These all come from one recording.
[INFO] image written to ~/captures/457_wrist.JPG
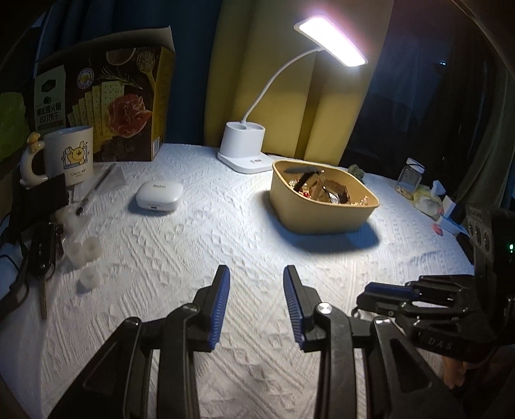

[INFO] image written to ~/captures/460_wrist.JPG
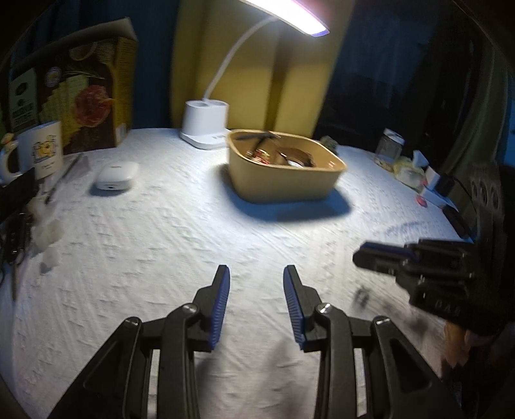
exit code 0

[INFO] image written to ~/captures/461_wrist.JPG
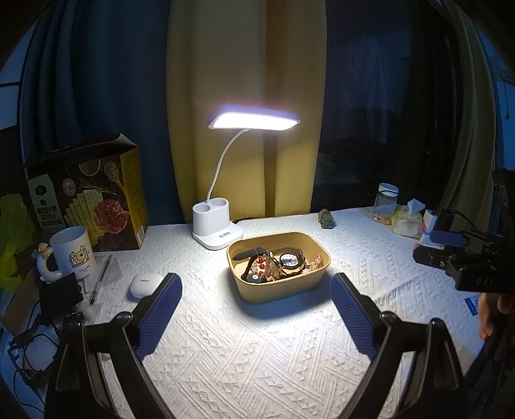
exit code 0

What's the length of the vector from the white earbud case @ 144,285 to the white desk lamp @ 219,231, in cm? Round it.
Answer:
22
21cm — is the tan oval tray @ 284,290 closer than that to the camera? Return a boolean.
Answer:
False
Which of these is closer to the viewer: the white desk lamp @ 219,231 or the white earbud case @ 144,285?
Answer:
white earbud case
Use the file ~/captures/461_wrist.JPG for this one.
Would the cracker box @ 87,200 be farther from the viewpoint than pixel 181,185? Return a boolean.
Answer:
False
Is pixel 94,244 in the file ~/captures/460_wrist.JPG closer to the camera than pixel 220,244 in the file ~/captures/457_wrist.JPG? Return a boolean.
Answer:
True
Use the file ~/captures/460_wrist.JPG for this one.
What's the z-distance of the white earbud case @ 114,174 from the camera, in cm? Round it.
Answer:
19
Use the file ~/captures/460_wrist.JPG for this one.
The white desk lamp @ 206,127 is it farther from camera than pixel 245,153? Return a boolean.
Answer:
True
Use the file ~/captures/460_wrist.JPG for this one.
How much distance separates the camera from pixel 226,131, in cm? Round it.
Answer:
38
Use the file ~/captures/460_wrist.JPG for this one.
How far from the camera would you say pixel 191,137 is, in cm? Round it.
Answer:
33
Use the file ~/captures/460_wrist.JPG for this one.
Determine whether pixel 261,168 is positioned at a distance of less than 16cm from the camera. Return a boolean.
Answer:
False
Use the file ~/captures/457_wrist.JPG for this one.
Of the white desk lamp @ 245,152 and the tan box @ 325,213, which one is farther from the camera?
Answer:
white desk lamp
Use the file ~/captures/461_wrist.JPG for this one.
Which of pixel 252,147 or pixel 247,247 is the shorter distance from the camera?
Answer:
pixel 247,247
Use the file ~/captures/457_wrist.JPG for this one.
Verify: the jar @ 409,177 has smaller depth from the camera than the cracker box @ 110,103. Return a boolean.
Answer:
False
